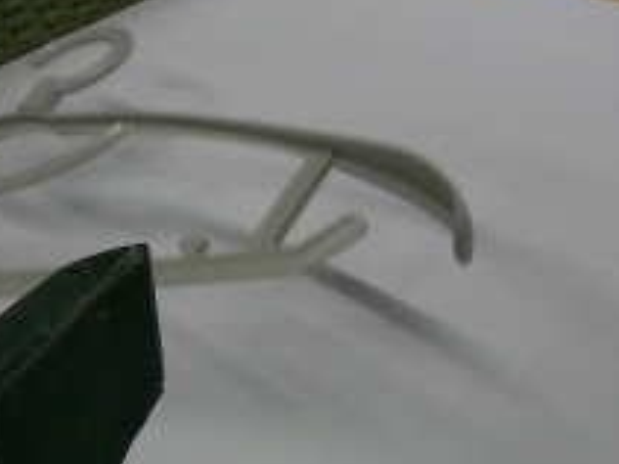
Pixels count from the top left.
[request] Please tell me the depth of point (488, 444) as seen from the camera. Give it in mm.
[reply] It's roughly 201 mm from the lens.
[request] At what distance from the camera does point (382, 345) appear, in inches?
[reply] 9.3 in or so.
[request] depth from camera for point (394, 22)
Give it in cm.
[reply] Close to 42.4 cm.
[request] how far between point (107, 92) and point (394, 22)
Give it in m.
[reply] It comes to 0.189 m.
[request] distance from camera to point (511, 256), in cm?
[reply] Somewhere near 25.8 cm.
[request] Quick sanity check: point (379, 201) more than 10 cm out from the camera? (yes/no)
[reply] yes
